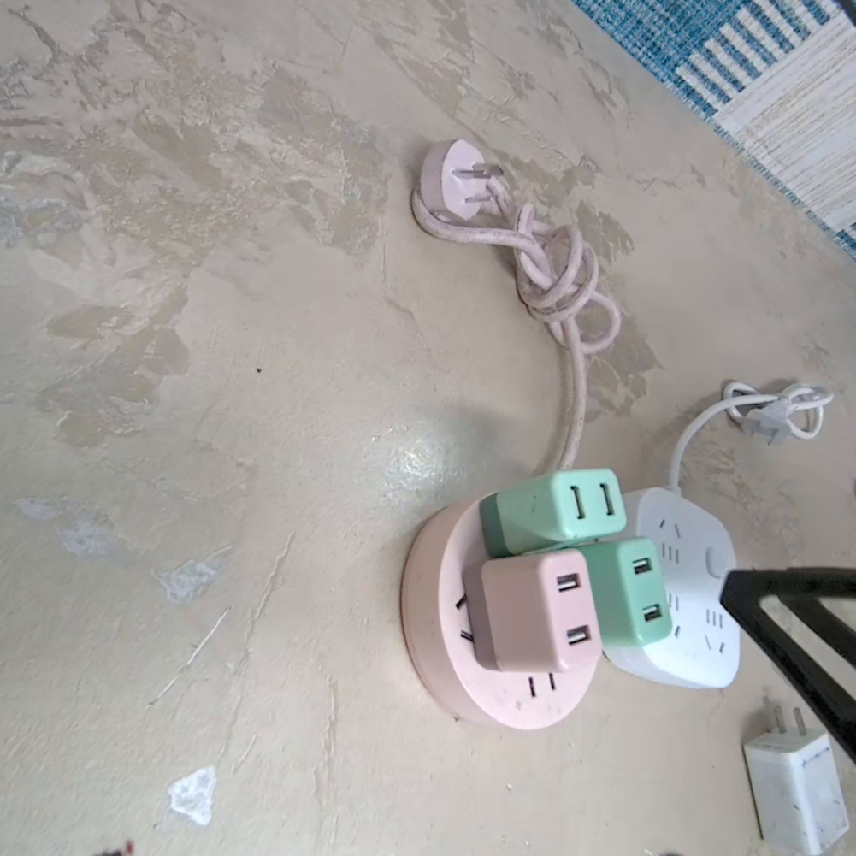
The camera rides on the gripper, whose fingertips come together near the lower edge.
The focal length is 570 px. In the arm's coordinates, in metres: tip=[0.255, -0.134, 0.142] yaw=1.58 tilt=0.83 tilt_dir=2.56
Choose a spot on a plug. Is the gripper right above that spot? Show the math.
Plug: at (556, 510)
Where the gripper would land: (190, 715)
Offset right in the picture ≈ 0.116 m
Offset up in the picture ≈ 0.069 m
Picture right, in the arm's axes = (cos(yaw), sin(yaw)) = (cos(1.58), sin(1.58)) = (-0.009, 1.000)
Picture up, in the arm's axes = (-sin(yaw), cos(yaw)) = (-1.000, -0.009)
Move = offset right × picture right + offset up × picture up = 0.116 × (-0.009, 1.000) + 0.069 × (-1.000, -0.009) = (-0.070, 0.115) m
Goal = tip + move = (0.255, -0.134) + (-0.070, 0.115) = (0.185, -0.019) m
Length of the move = √((-0.070)² + 0.115²) = 0.135 m
Lined up (within 0.02 m)? 0.135 ≥ 0.02, so no
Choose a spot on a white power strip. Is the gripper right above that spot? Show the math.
White power strip: at (693, 656)
Where the gripper would land: (190, 715)
Offset right in the picture ≈ 0.261 m
Offset up in the picture ≈ 0.012 m
Picture right, in the arm's axes = (cos(yaw), sin(yaw)) = (cos(1.58), sin(1.58)) = (-0.009, 1.000)
Picture up, in the arm's axes = (-sin(yaw), cos(yaw)) = (-1.000, -0.009)
Move = offset right × picture right + offset up × picture up = 0.261 × (-0.009, 1.000) + 0.012 × (-1.000, -0.009) = (-0.014, 0.261) m
Goal = tip + move = (0.255, -0.134) + (-0.014, 0.261) = (0.241, 0.127) m
Length of the move = √((-0.014)² + 0.261²) = 0.261 m
Lined up (within 0.02 m)? 0.261 ≥ 0.02, so no
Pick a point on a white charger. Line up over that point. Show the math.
White charger: at (795, 788)
Where the gripper would land: (190, 715)
Offset right in the picture ≈ 0.352 m
Offset up in the picture ≈ -0.064 m
Picture right, in the arm's axes = (cos(yaw), sin(yaw)) = (cos(1.58), sin(1.58)) = (-0.009, 1.000)
Picture up, in the arm's axes = (-sin(yaw), cos(yaw)) = (-1.000, -0.009)
Move = offset right × picture right + offset up × picture up = 0.352 × (-0.009, 1.000) + (-0.064) × (-1.000, -0.009) = (0.061, 0.353) m
Goal = tip + move = (0.255, -0.134) + (0.061, 0.353) = (0.316, 0.219) m
Length of the move = √(0.061² + 0.353²) = 0.358 m
Lined up already (within 0.02 m)? 0.358 ≥ 0.02, so no
